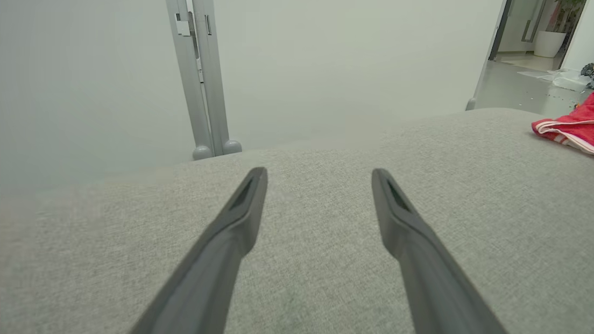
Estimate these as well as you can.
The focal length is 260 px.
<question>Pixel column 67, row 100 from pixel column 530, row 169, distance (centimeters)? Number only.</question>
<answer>69.0</answer>
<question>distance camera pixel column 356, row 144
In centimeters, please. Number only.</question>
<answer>31.6</answer>
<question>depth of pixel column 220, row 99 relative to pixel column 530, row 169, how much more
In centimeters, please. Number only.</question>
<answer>31.2</answer>
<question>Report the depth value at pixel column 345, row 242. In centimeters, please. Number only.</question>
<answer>17.7</answer>
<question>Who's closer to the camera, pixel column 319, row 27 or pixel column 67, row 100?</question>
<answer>pixel column 67, row 100</answer>
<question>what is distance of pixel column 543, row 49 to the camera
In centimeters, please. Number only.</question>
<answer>363.4</answer>
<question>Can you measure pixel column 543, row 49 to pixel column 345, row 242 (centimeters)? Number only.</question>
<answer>539.1</answer>
